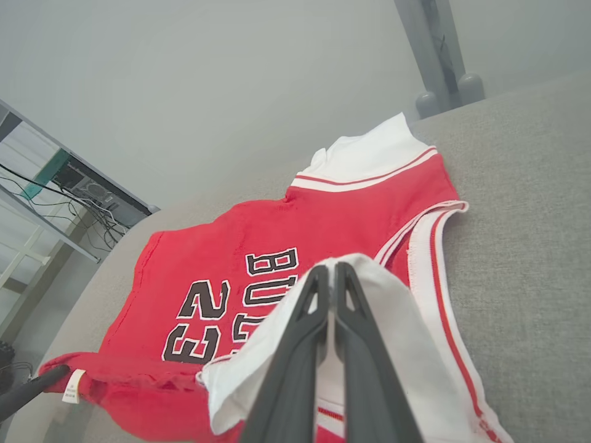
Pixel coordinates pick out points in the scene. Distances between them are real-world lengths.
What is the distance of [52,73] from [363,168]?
2.729 ft

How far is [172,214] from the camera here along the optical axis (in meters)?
0.583

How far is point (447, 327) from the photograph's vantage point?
0.511 ft

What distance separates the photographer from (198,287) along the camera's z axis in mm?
332

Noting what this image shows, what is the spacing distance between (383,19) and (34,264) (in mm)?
2535

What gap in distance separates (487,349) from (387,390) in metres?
0.125

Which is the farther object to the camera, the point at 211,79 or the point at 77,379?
the point at 211,79

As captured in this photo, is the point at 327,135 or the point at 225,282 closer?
the point at 225,282

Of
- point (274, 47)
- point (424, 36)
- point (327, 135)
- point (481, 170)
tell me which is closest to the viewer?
point (481, 170)

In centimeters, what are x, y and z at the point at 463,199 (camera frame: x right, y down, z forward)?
(12.4, -1.6, 21.3)

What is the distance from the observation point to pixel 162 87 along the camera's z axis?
2.351ft

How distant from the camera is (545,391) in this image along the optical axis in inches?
4.74

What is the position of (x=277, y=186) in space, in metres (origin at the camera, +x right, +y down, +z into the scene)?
(-0.022, -0.044, 0.398)

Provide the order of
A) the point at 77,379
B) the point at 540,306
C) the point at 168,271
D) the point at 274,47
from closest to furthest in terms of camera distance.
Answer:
the point at 540,306
the point at 77,379
the point at 168,271
the point at 274,47

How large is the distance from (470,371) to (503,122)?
0.692 ft

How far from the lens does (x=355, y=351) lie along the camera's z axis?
67 mm

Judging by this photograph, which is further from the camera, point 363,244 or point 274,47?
point 274,47

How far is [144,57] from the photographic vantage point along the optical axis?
26.38 inches

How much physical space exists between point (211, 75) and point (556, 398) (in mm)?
721

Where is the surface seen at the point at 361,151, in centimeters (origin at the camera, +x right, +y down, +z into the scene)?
(7.0, -7.5, 32.3)

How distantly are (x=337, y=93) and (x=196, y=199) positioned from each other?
33.7 cm

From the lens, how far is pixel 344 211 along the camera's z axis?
0.271m

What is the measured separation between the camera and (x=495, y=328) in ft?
0.485
